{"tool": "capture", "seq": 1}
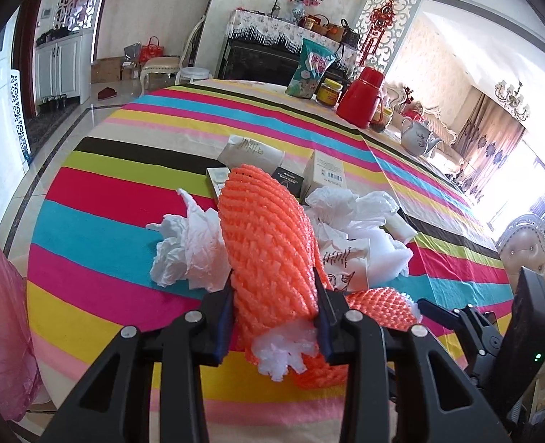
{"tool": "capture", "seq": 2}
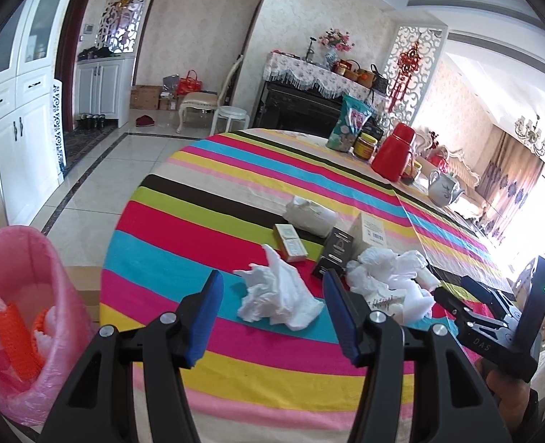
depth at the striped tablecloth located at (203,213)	0.34 meters
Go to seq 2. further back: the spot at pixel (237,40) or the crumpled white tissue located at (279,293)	the spot at pixel (237,40)
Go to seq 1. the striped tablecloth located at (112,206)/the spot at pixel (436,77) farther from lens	the spot at pixel (436,77)
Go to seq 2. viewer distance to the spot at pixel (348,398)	0.18 meters
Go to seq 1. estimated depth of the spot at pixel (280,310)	0.09 meters
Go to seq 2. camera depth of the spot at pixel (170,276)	0.24 meters
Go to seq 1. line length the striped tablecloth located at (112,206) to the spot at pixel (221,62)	2.45 meters
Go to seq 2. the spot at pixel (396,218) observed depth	0.54 meters
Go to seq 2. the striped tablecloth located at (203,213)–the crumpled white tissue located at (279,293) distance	0.19 meters
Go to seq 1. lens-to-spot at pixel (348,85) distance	2.23 meters
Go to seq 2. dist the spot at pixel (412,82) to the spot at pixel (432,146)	1.61 meters
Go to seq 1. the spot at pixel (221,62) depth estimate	1.92 meters
